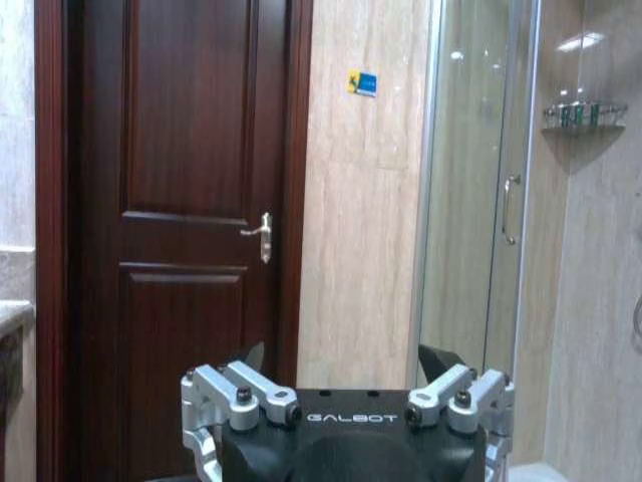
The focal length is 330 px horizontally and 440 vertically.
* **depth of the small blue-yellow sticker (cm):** 131
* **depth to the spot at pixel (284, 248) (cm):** 124
